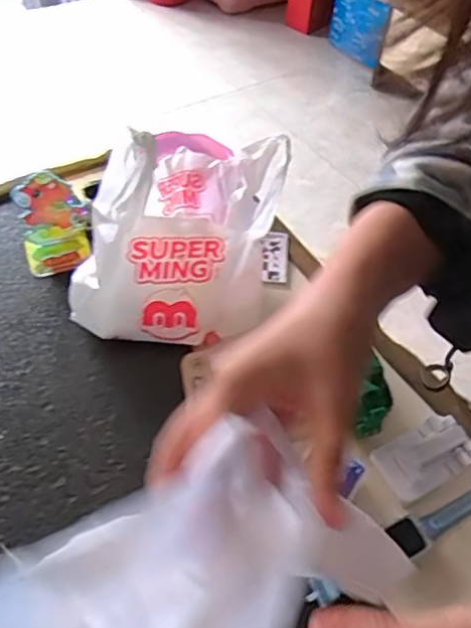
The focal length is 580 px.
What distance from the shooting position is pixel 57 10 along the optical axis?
2.159 m

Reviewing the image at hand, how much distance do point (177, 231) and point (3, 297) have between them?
25.2 cm

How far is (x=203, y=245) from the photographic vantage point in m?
0.692

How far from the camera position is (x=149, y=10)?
7.008 ft

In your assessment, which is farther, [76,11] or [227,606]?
[76,11]

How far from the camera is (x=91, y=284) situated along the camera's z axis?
65.2 centimetres

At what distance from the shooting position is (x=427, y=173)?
307 millimetres

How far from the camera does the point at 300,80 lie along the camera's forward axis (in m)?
1.887

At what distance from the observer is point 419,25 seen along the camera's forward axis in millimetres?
1747

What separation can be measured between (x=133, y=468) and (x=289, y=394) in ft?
1.329

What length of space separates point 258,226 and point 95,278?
0.650 feet

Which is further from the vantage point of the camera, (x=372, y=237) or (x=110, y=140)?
(x=110, y=140)

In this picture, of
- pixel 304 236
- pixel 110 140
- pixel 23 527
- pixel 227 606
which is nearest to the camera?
pixel 227 606

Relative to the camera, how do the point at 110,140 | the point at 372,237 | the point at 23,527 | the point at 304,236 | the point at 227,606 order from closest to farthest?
1. the point at 227,606
2. the point at 372,237
3. the point at 23,527
4. the point at 304,236
5. the point at 110,140

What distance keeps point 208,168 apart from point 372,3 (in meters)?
1.489

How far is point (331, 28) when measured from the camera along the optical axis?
6.610 feet

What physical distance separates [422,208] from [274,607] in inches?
8.22

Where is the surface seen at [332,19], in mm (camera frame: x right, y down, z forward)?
(351, -1067, 2009)

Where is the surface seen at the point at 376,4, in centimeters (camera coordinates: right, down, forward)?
(47.9, -105.1, 186.8)

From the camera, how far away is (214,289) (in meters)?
0.708

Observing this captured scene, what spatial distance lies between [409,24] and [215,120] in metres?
0.690

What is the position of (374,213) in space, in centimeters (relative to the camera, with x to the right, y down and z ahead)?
(7.6, -5.5, 30.9)

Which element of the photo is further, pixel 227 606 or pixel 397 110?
pixel 397 110
